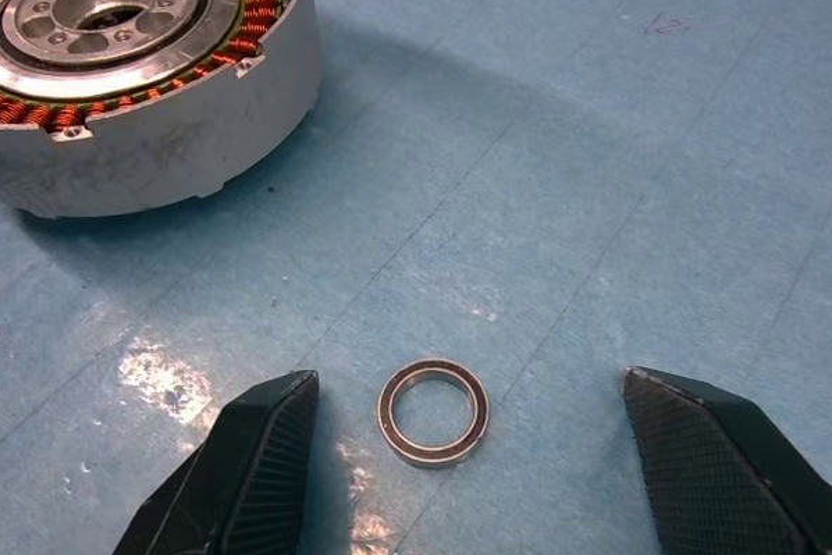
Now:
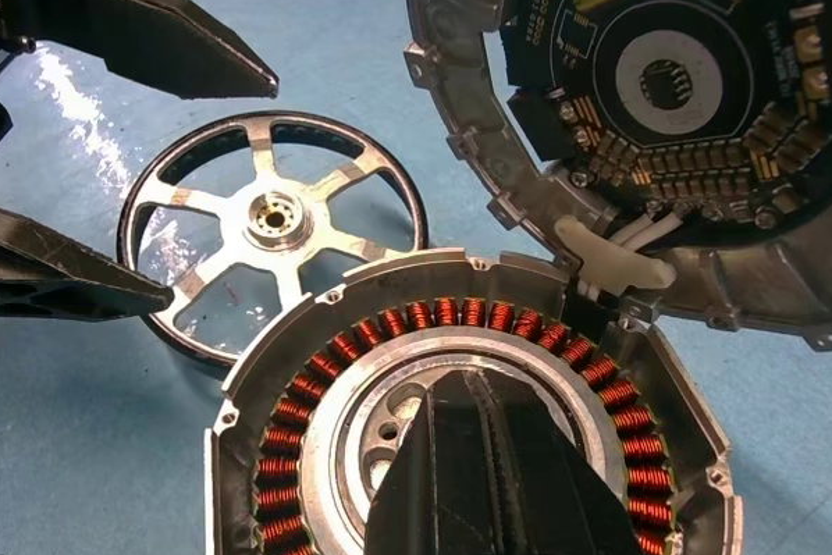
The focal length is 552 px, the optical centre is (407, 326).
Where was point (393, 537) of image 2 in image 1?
on the gripper
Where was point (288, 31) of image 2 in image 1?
out of view
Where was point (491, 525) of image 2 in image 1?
on the gripper
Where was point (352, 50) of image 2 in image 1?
out of view
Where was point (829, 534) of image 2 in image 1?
[439, 60]
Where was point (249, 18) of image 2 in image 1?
out of view
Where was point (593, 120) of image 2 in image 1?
out of view
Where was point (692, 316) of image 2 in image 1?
out of view
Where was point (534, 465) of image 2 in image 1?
on the gripper
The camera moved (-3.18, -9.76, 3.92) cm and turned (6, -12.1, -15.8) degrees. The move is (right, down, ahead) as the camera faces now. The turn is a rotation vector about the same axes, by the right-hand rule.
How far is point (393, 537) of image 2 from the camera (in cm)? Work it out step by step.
In image 1: it moves with the camera, so can't triangulate
Depth by eye ≈ 6.3 cm
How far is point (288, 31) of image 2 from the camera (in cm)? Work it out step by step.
In image 1: out of view, so can't triangulate
Depth by eye ≈ 28.0 cm
